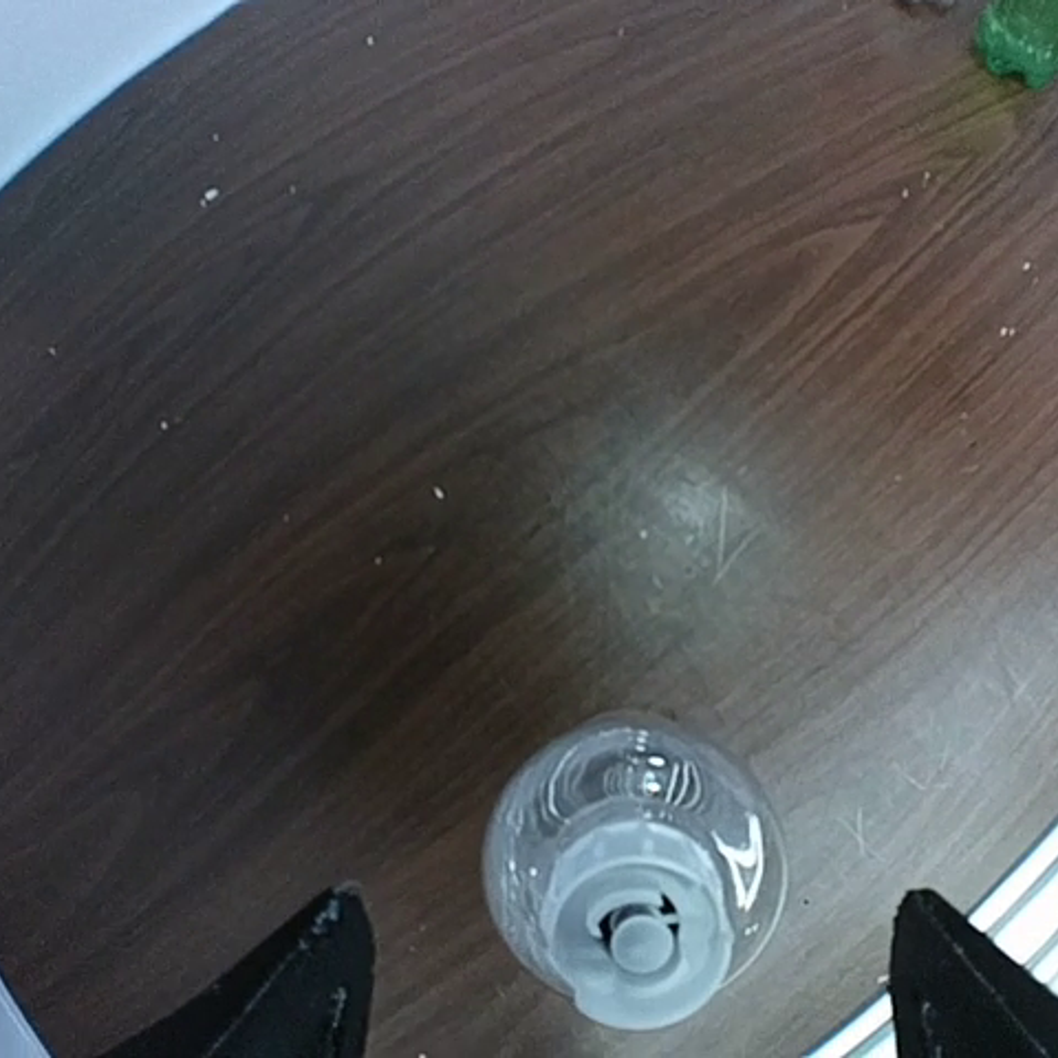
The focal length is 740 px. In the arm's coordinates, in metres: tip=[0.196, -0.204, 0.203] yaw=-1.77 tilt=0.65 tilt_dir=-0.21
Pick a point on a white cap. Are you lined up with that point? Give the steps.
White cap: pixel (635, 924)
Going straight down, the gripper lands at: (628, 795)
Gap right in the picture ≈ 0.002 m
Gap up in the picture ≈ -0.014 m
Picture right, in the arm's axes = (cos(yaw), sin(yaw)) = (cos(-1.77), sin(-1.77)) = (-0.198, -0.980)
Picture up, in the arm's axes = (-sin(yaw), cos(yaw)) = (0.980, -0.198)
Move = gap right × picture right + gap up × picture up = 0.002 × (-0.198, -0.980) + (-0.014) × (0.980, -0.198) = (-0.014, 0.001) m
Target = tip + move = (0.196, -0.204) + (-0.014, 0.001) = (0.182, -0.203) m
Length of the move = √((-0.014)² + 0.001²) = 0.014 m
Lined up (within 0.02 m)? 0.014 < 0.02, so yes
